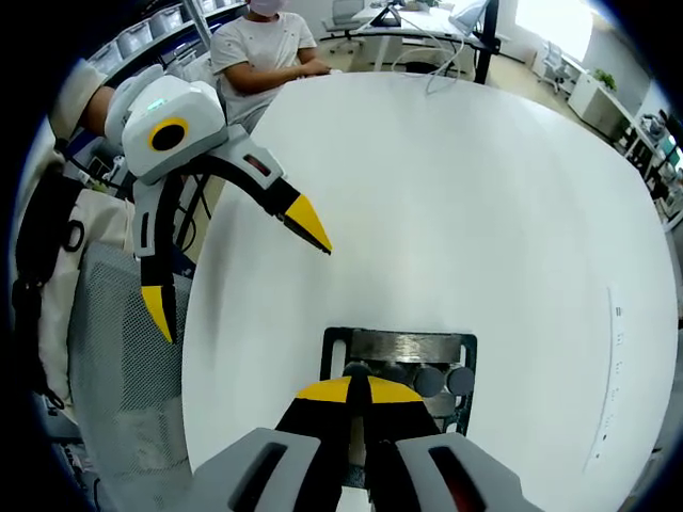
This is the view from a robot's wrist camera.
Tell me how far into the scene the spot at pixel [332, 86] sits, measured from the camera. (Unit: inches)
I'd say 13.5 in.
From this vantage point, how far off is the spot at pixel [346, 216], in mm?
Its depth is about 238 mm.
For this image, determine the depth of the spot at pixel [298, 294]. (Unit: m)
It's about 0.217 m away.
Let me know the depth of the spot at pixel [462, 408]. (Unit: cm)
I'd say 15.9 cm.
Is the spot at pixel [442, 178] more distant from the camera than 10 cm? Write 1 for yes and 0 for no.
1
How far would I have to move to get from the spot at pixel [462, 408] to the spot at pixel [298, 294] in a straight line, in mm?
About 191 mm apart.
